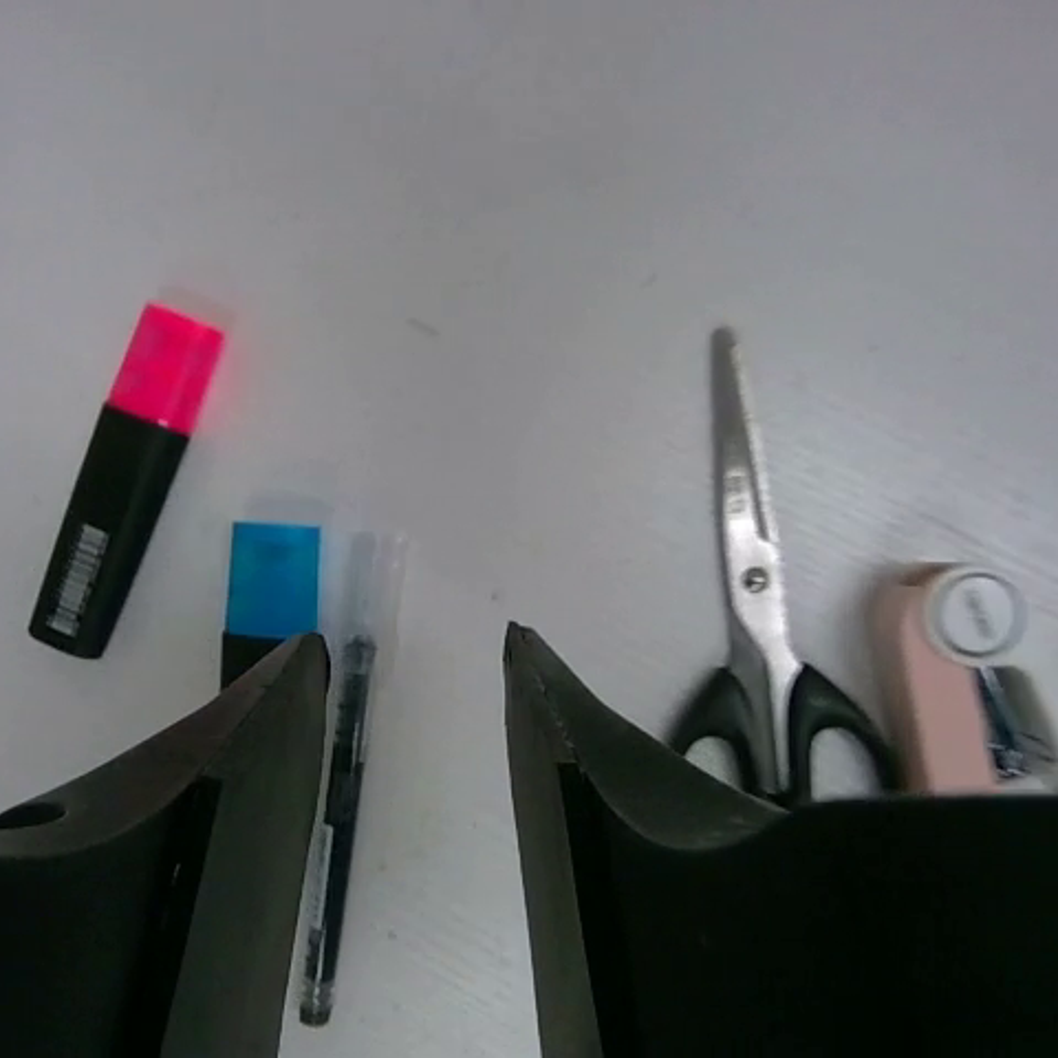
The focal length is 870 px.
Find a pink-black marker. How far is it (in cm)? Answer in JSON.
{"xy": [144, 428], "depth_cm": 24.8}
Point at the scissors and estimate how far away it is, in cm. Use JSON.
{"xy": [765, 704], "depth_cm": 23.7}
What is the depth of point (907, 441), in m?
0.241
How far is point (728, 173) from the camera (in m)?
0.249
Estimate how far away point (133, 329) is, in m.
0.265
